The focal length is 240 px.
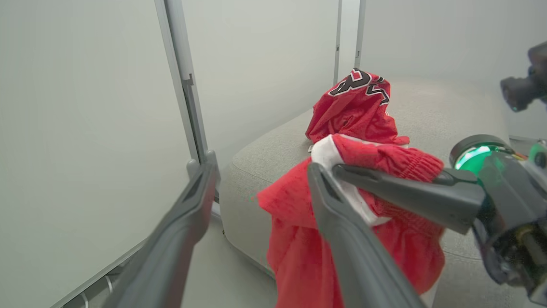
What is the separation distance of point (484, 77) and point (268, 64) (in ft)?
3.005

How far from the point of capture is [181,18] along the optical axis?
24.85 inches

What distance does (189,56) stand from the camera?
0.681 meters

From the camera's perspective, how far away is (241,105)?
2.979 feet

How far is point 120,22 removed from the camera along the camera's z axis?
0.517 meters

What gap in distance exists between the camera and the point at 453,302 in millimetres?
296

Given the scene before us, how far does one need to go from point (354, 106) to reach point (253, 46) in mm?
598

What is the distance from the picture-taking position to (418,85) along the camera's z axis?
0.924 m

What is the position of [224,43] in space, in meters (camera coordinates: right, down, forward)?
(-0.160, -0.365, 0.769)

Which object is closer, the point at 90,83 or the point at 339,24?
the point at 90,83

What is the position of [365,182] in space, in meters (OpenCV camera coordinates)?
(0.057, 0.018, 0.146)

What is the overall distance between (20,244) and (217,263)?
45.7cm

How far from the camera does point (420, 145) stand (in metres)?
0.488

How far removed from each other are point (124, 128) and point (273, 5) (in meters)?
0.715

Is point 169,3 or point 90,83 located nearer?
point 90,83

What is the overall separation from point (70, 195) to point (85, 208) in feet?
0.162

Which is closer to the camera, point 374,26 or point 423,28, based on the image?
point 423,28

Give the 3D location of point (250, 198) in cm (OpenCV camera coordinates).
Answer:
(-4.7, 9.3, 49.1)

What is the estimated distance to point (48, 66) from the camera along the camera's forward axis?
0.434 metres

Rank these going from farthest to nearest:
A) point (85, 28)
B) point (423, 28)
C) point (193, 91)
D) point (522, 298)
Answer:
point (423, 28), point (193, 91), point (85, 28), point (522, 298)

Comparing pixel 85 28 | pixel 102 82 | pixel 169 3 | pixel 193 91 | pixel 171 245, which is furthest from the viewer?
pixel 193 91

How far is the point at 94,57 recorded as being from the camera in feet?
1.619

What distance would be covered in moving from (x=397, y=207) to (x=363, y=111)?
0.316m
